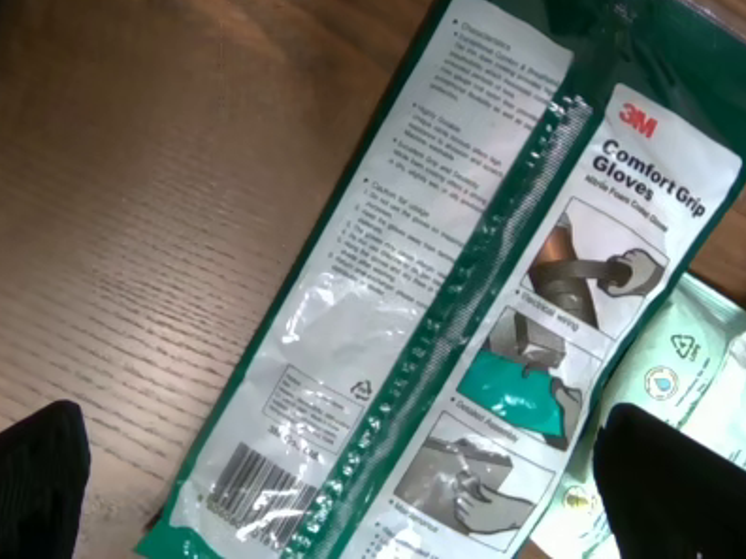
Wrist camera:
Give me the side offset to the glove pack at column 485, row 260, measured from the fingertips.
right: 5.6 centimetres

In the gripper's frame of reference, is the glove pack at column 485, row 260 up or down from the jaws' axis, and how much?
down: 4.3 centimetres

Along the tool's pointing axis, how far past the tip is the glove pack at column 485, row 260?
13.0 centimetres

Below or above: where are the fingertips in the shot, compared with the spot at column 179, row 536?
above

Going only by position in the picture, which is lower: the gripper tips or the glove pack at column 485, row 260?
the gripper tips

